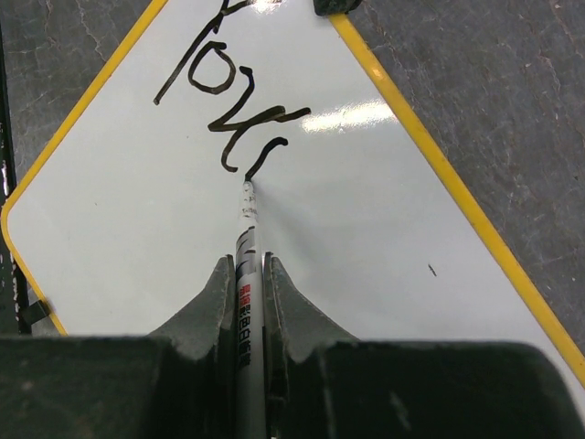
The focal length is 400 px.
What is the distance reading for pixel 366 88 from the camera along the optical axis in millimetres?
160

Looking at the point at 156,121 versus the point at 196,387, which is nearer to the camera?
the point at 196,387

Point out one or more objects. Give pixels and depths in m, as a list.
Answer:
- marker (246, 219): 0.162 m

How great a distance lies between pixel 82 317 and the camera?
0.865 ft

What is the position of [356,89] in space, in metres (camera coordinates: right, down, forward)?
(0.025, -0.052, 0.161)

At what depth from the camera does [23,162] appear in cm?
31.3

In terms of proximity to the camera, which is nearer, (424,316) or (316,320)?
(316,320)

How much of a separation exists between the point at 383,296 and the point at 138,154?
5.70 inches

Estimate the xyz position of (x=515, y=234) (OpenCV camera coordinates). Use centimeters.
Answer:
(20.9, 1.4, 39.1)

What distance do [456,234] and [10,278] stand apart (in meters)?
0.33

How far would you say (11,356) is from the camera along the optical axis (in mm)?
32

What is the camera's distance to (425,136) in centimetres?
15.7

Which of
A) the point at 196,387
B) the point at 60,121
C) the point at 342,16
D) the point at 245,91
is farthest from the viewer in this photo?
the point at 60,121

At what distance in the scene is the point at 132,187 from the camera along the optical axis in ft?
0.71

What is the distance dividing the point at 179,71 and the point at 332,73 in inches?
3.03

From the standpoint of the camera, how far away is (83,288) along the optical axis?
254mm

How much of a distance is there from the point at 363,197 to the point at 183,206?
0.09 metres

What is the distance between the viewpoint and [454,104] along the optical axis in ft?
1.31
